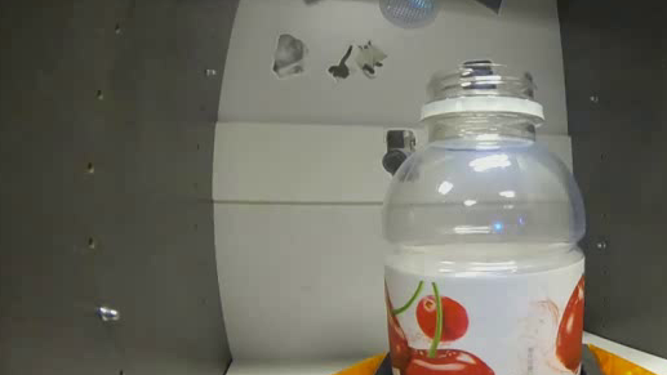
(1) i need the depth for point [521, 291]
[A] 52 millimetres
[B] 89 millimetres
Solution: B
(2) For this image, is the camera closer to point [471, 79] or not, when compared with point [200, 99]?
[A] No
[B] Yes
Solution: B
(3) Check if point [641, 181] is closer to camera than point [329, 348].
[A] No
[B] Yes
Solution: B
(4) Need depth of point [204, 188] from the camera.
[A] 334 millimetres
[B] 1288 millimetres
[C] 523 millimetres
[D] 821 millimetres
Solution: A
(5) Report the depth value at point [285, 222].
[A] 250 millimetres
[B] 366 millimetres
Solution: B
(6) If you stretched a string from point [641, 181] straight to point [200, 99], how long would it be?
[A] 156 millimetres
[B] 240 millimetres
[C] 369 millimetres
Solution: C
